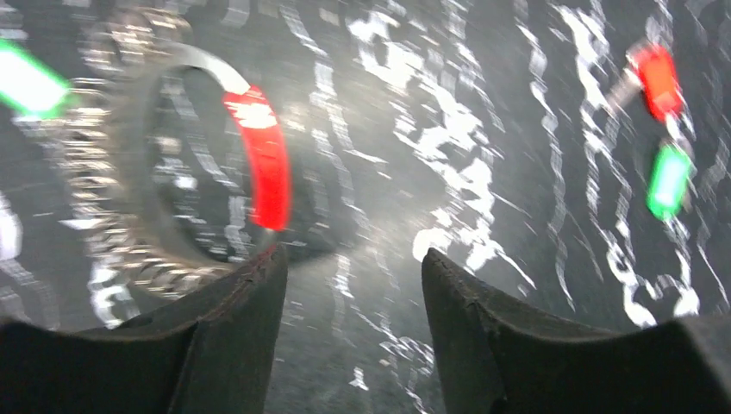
Imagine someone sliding the red tag at pixel 250,109 over to the silvery ribbed coil at pixel 122,40. Right or left, in the image?
(a) left
(b) right
a
On screen, relative to the red tag at pixel 250,109, is the silvery ribbed coil at pixel 122,40 up or down?
(a) down
(b) up
b
